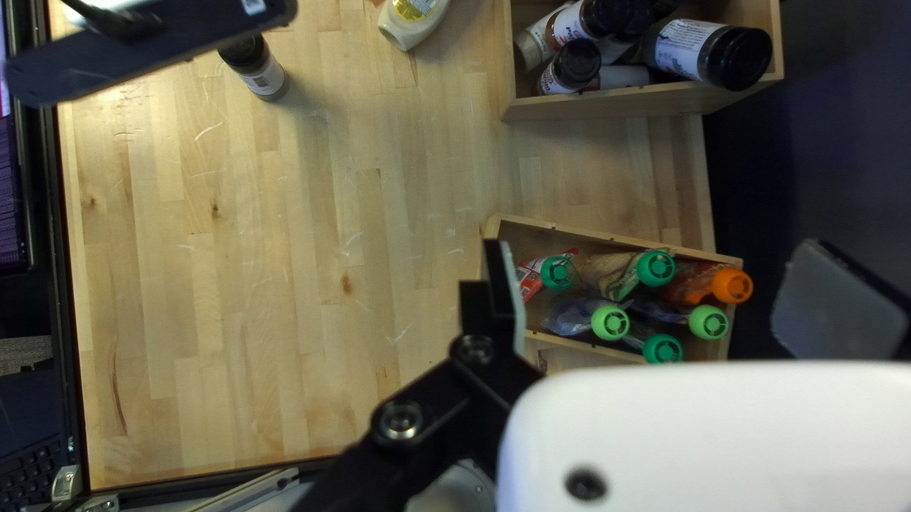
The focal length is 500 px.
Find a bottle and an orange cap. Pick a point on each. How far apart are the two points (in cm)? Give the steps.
Bottle: pixel (716, 54), depth ~ 45.4 cm
Orange cap: pixel (732, 283), depth ~ 45.0 cm
Gap in the image plane ~ 21.0 cm
Depth gap = 45.4 - 45.0 = 0.4 cm
Straight-line distance = sqrt(gap in the image plane**2 + depth gap**2) = sqrt(21.0**2 + 0.4**2) = 21.0 cm
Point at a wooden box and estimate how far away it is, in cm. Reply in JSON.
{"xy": [539, 239], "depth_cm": 60.5}
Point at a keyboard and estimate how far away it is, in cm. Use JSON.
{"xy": [30, 466], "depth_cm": 55.8}
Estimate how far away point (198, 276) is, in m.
0.576
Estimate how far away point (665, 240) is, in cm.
62.4
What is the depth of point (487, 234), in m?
0.589
